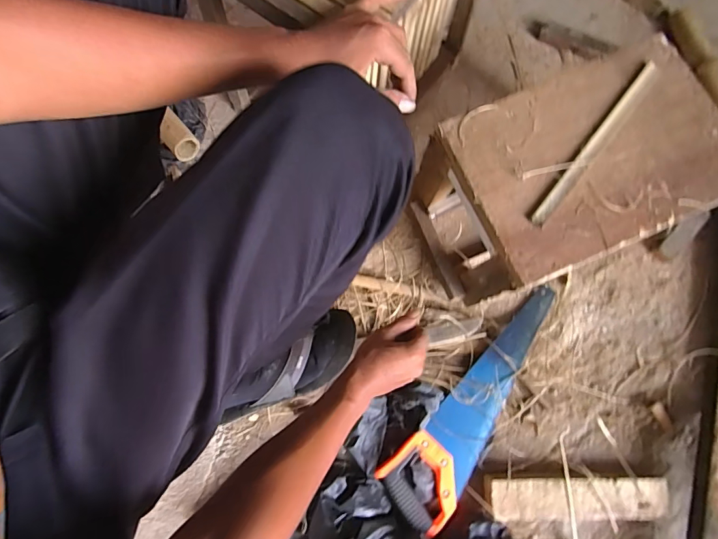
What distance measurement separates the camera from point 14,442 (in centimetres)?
27.3

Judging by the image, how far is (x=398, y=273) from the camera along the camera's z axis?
708 millimetres

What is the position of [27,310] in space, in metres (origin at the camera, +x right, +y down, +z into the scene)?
(-0.252, 0.031, 0.297)

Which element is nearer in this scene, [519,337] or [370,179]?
[370,179]

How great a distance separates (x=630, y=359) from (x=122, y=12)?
0.81 meters

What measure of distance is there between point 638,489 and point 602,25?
0.82 metres

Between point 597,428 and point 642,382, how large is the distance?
0.343 ft

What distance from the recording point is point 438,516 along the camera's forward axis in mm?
626

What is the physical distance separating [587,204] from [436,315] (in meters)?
0.28

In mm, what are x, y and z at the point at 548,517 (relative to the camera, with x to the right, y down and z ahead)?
(274, 362, 624)

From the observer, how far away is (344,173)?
0.901 feet

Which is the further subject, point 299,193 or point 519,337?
point 519,337

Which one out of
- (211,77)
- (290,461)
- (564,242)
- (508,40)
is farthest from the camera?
(508,40)

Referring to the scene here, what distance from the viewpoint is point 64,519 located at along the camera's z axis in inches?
10.98

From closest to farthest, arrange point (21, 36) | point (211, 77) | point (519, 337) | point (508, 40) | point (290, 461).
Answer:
point (21, 36) → point (211, 77) → point (290, 461) → point (519, 337) → point (508, 40)

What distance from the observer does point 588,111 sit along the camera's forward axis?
52.3 centimetres

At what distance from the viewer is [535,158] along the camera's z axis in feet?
1.68

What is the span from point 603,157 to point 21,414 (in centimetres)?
62.8

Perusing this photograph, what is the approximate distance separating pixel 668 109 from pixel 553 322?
33.2cm

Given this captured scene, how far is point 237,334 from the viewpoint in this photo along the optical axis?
0.29m

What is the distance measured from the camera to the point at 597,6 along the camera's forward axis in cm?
83.6

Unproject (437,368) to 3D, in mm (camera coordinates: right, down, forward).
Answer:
(124, 160, 678)

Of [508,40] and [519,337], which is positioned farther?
[508,40]
